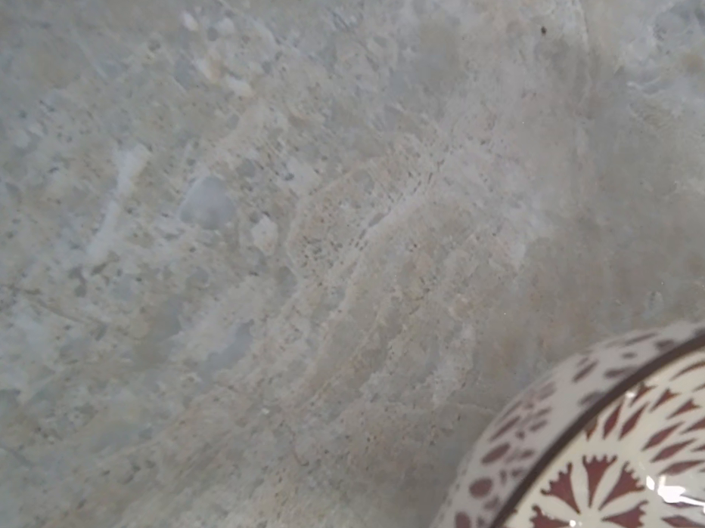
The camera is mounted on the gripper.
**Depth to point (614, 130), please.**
Looks like 14.6 cm.

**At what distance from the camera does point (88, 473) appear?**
Roughly 11.2 cm from the viewpoint.

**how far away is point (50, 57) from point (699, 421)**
It comes to 16.1 cm.

